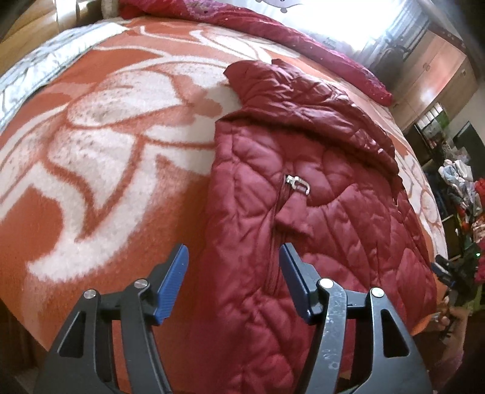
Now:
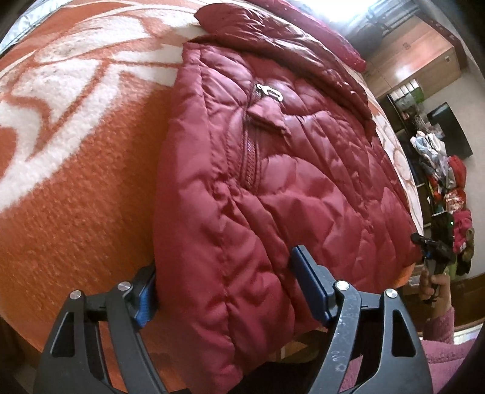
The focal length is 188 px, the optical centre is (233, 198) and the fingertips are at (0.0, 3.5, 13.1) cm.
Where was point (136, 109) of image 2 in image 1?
[175, 207]
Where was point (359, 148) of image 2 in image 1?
[381, 218]
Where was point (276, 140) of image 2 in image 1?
[299, 242]
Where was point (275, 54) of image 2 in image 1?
[304, 127]
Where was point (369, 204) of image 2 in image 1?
[384, 276]
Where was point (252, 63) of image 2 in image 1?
[282, 144]
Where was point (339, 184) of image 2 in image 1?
[354, 270]
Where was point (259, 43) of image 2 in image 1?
[288, 117]
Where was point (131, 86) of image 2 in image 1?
[168, 177]
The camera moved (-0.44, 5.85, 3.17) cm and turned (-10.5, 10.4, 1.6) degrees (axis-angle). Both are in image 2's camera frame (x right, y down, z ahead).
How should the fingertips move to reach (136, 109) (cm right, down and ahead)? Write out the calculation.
Same point in image 1: (175, 207)
Lens distortion: too large to triangulate
Estimated depth ≈ 13.9 cm
Right of the camera ≈ -8.7 cm
Down from the camera ≈ -8.0 cm
From the fingertips = (right, down, depth) − fingertips = (-8.7, -8.0, 13.9) − (0.0, 3.5, 13.1) = (-8.7, -11.5, 0.8) cm
Is that point where the fingertips would close? no
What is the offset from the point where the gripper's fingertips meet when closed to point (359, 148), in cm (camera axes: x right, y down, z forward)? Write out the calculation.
Same point in image 1: (381, 218)
Lens distortion: too large to triangulate
Estimated depth ≈ 23.7 cm
Right of the camera ≈ 19.6 cm
Down from the camera ≈ -7.8 cm
From the fingertips = (right, down, depth) − fingertips = (19.6, -7.8, 23.7) − (0.0, 3.5, 13.1) = (19.6, -11.3, 10.6) cm
Is that point where the fingertips would close? no
